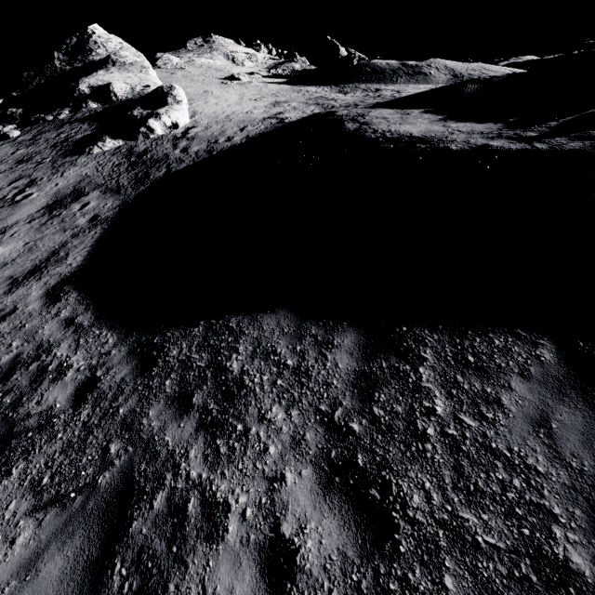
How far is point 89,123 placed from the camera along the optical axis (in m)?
24.0

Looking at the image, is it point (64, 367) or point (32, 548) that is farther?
point (64, 367)

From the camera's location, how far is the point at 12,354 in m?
5.91

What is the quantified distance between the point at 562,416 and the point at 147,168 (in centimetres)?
1822

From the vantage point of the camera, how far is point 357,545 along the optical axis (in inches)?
114

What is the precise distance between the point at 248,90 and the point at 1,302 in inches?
1304

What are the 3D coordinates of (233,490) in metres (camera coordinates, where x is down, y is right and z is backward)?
(2.20, -0.73, -3.39)

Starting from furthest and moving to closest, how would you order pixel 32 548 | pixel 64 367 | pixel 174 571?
pixel 64 367
pixel 32 548
pixel 174 571

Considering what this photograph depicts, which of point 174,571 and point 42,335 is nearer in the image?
point 174,571

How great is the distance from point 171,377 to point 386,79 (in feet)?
132

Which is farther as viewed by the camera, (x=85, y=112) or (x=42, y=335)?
(x=85, y=112)

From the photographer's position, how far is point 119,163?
1694cm

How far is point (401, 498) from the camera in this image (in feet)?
10.1

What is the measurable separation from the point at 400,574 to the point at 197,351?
3858 millimetres

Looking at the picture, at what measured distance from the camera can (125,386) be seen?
4844mm

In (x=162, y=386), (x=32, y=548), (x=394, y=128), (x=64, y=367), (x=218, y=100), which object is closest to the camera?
(x=32, y=548)

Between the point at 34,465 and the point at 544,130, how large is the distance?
11987 millimetres

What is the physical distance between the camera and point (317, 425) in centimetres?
378

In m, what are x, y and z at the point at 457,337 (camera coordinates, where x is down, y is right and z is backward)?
(0.59, 2.32, -4.31)

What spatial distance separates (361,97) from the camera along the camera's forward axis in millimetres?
27734

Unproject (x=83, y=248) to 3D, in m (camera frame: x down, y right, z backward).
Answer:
(-1.56, -6.84, -9.50)

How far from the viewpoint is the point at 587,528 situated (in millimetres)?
2676

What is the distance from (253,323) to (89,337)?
3.52m
